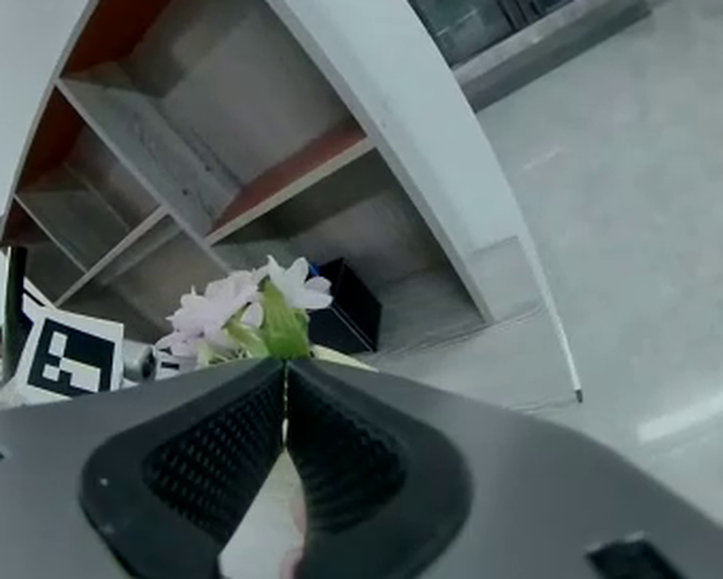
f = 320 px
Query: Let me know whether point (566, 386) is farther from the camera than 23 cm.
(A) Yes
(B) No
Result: A
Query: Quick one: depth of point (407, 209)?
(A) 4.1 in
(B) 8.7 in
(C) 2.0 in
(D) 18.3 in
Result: D
